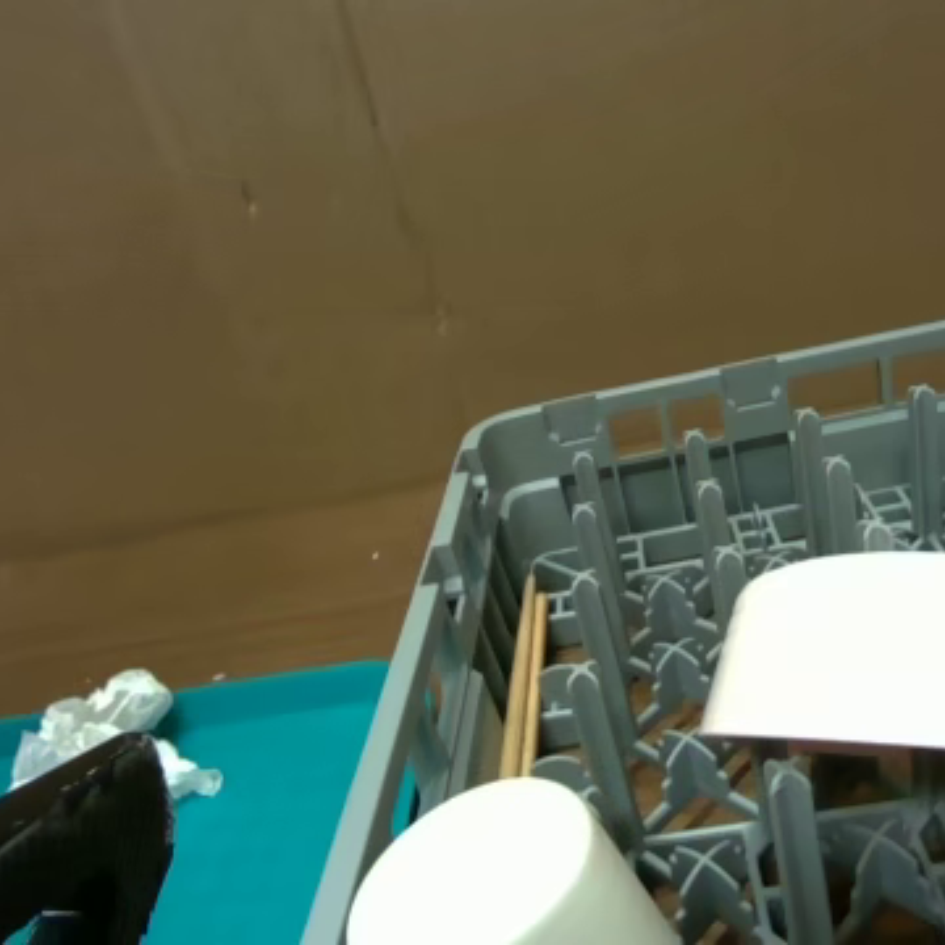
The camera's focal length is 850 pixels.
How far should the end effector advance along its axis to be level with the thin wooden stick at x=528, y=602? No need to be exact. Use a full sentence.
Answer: Counting only the direction the gripper points, the thin wooden stick at x=528, y=602 is ahead of the jaw tips by 29 centimetres.
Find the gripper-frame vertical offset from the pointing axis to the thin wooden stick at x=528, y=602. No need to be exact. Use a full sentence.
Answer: For the arm to point straight at the thin wooden stick at x=528, y=602, its up/down shift in the gripper's own frame is 16 centimetres down.
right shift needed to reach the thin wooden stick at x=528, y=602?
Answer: No
